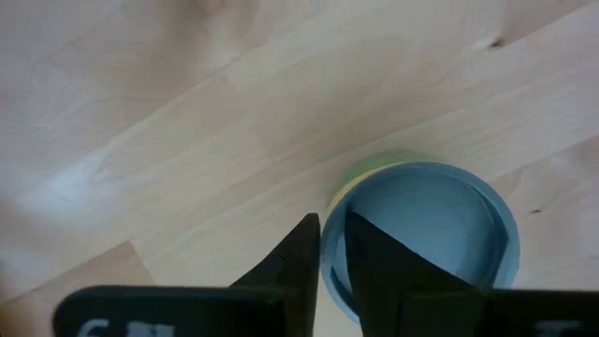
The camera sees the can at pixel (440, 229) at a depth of 0.12 m.
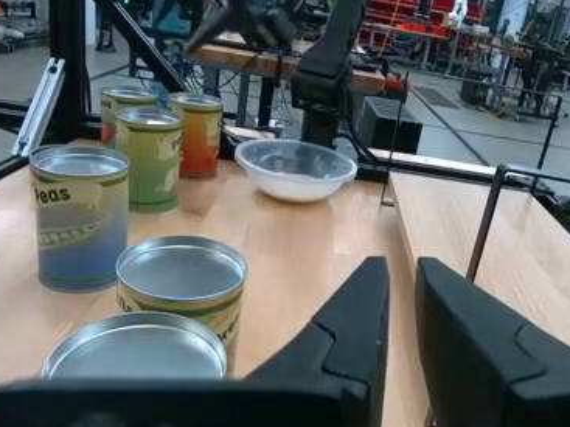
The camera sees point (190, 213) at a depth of 0.58 m.
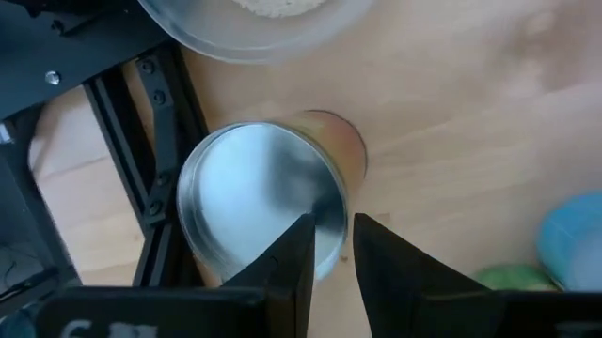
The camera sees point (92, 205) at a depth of 0.27 m.
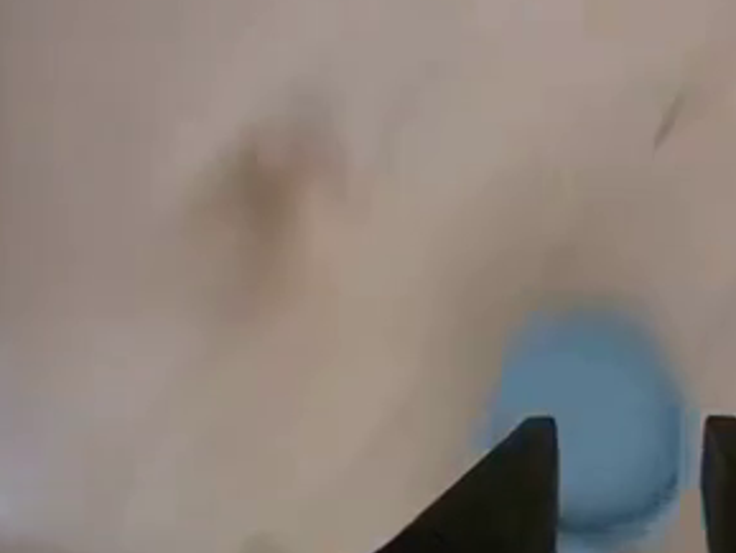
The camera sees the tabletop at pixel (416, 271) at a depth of 0.26 m.
